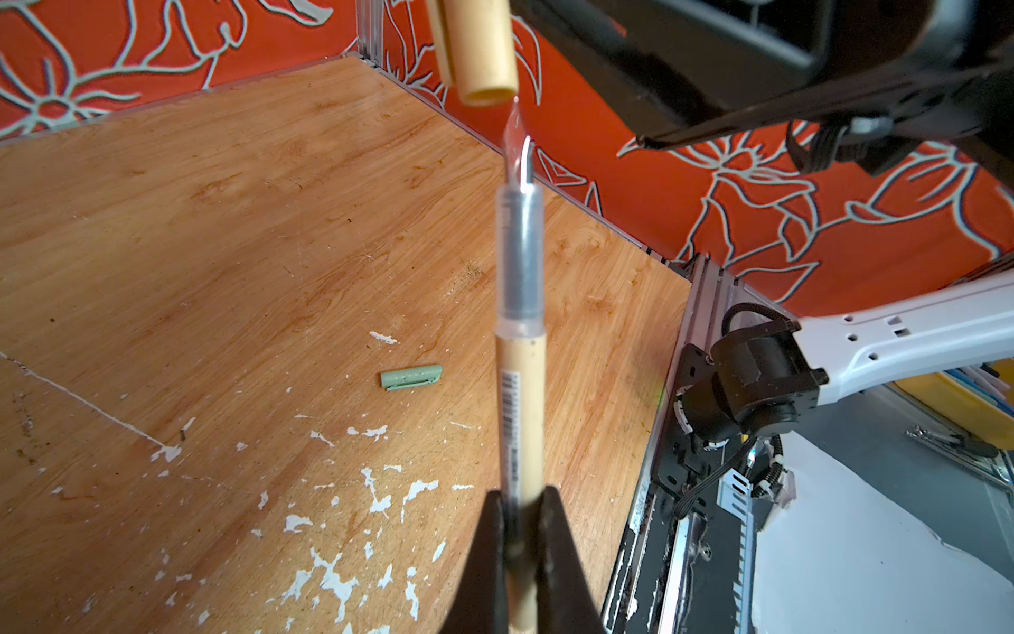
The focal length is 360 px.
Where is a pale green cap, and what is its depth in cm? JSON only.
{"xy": [411, 376], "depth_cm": 34.4}
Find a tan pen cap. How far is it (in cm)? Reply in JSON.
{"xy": [482, 49], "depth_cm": 7.2}
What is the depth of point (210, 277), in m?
0.347
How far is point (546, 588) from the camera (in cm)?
6.6
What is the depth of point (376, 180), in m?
0.490
